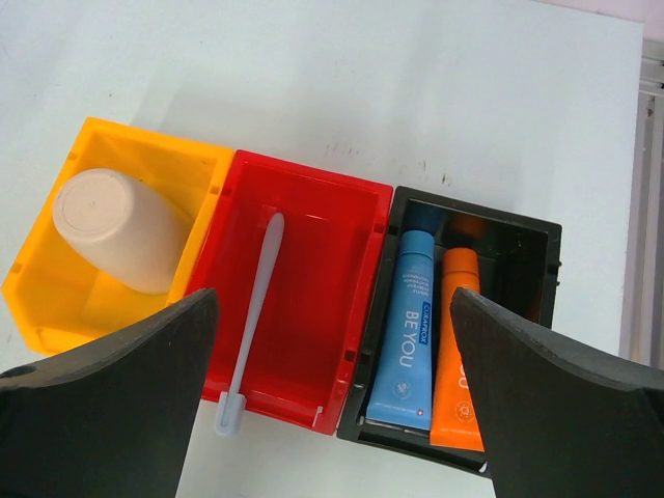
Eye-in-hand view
> Length of the straight line joining point column 598, row 21 and point column 455, row 28? In inches, please. Just the number.
6.0
> What's the range from the camera to the yellow bin located at column 62, row 301? In inches, please. Just the number.
12.4
> depth of point column 222, row 306
In inches, please. Just the number.
12.2
> Locate a black bin and estimate the distance from the camera (inches).
column 518, row 249, 12.4 inches
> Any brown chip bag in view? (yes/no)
no
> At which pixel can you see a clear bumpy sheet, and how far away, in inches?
clear bumpy sheet not found
